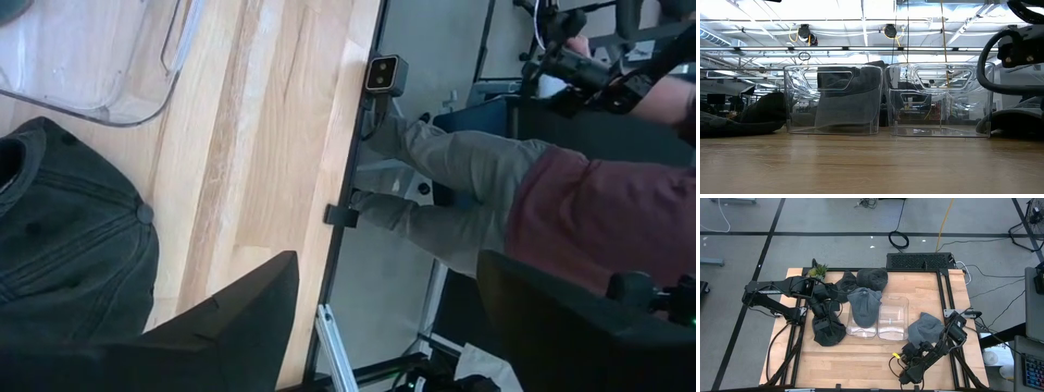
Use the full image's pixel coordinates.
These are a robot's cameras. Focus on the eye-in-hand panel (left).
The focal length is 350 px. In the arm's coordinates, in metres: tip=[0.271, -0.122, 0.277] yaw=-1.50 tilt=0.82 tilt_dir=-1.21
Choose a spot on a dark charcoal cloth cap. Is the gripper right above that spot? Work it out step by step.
Dark charcoal cloth cap: pixel (71, 245)
Going straight down, the gripper lands at: (136, 191)
Error right in the image ≈ -0.048 m
Error up in the image ≈ -0.038 m
Image right, in the arm's axes = (cos(yaw), sin(yaw)) = (cos(-1.50), sin(-1.50)) = (0.071, -0.997)
Image up, in the arm's axes = (-sin(yaw), cos(yaw)) = (0.997, 0.071)
Move = error right × image right + error up × image up = -0.048 × (0.071, -0.997) + (-0.038) × (0.997, 0.071) = (-0.041, 0.045) m
New position = tip + move = (0.271, -0.122) + (-0.041, 0.045) = (0.230, -0.077) m
Distance to move = √((-0.041)² + 0.045²) = 0.061 m
Lined up (within 0.02 m)? 0.061 ≥ 0.02, so no
